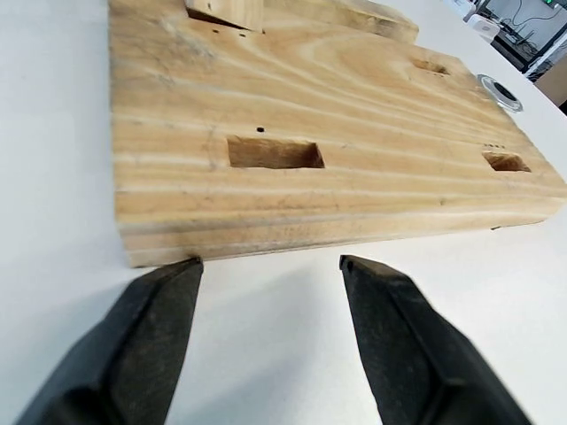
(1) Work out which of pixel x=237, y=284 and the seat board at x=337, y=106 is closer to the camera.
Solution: pixel x=237, y=284
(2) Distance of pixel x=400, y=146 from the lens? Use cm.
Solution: ~13.3 cm
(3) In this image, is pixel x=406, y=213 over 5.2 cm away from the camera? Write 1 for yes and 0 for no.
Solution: 1
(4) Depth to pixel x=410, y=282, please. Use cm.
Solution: ~7.2 cm
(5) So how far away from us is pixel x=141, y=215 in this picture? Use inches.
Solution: ~3.0 in
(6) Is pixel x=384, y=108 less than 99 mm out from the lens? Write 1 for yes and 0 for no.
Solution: 0
